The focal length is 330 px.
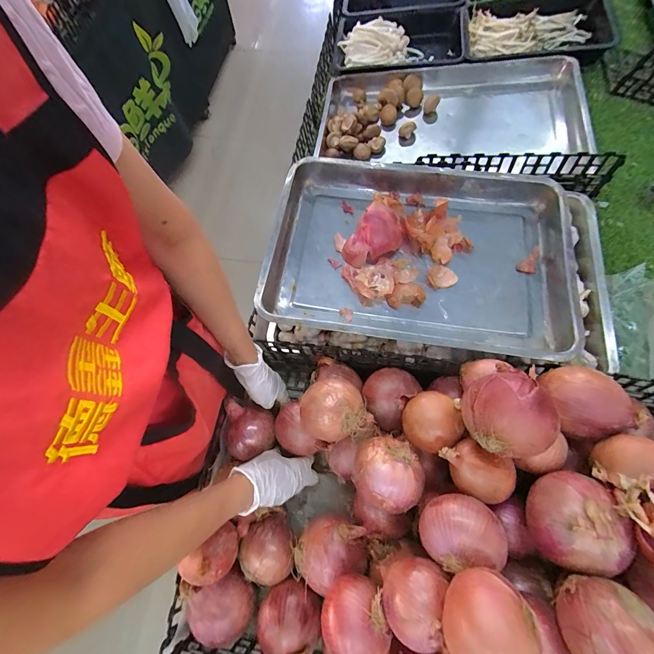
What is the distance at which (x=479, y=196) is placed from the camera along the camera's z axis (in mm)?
622

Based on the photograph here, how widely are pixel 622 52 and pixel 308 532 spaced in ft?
3.949

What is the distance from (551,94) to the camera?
746 millimetres

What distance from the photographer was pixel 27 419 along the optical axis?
0.192m

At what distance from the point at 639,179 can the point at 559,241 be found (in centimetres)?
28.1

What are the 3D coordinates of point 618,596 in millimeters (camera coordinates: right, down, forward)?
(274, 253, 314)

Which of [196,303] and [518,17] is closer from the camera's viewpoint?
[196,303]

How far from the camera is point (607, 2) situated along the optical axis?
687 millimetres

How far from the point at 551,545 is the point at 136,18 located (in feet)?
5.907

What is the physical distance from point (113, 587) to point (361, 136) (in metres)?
0.936

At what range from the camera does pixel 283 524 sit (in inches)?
20.64

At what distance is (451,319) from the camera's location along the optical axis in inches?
21.74

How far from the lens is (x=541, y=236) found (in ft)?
1.958

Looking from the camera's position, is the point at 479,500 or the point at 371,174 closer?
the point at 479,500

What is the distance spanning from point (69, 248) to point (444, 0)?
117.3cm

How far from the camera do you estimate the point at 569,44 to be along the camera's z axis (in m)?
0.771

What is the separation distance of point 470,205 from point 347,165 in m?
0.243

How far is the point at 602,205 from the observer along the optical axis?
2.097 feet

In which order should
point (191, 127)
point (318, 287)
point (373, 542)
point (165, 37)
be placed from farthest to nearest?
point (191, 127) > point (165, 37) > point (318, 287) > point (373, 542)

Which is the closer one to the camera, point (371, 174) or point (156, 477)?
point (156, 477)

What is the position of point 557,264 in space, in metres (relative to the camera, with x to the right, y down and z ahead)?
(0.384, -0.105, 0.555)

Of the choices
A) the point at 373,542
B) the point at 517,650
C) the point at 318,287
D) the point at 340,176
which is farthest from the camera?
the point at 340,176

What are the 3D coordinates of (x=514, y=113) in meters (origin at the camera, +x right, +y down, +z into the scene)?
(0.438, -0.498, 0.777)
